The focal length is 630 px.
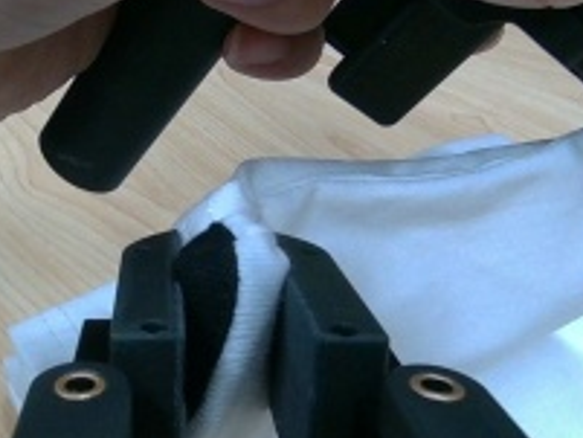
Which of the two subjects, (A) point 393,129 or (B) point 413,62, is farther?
(A) point 393,129

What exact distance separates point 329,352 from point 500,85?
1.013ft

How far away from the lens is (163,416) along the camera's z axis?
3.45 inches

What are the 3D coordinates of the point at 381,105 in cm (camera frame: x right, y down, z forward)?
(1.4, -1.9, 11.2)

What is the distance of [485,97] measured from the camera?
35.9cm

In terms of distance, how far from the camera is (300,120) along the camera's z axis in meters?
0.346

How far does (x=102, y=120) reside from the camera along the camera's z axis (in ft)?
0.405

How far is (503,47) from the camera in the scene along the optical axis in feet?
1.302

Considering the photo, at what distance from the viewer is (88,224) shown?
285 mm

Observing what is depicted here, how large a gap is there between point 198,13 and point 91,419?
6.4 cm

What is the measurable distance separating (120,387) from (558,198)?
0.111m

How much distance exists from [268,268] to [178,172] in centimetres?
21.1

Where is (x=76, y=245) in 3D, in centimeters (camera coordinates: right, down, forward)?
(-9.7, 1.2, 27.5)

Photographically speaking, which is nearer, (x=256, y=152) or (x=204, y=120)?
(x=256, y=152)

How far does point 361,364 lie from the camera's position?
0.090m

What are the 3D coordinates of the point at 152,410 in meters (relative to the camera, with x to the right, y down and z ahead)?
(-0.020, 0.027, 0.087)

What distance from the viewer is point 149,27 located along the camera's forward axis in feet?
0.341

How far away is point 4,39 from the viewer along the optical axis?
6.8 cm

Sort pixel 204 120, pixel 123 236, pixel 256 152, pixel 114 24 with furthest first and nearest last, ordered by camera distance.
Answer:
pixel 204 120, pixel 256 152, pixel 123 236, pixel 114 24

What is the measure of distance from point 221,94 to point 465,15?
288 millimetres

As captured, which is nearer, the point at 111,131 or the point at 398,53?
the point at 398,53

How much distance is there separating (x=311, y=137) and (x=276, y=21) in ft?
0.787

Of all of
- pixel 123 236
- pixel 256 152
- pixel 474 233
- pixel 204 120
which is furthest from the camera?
pixel 204 120
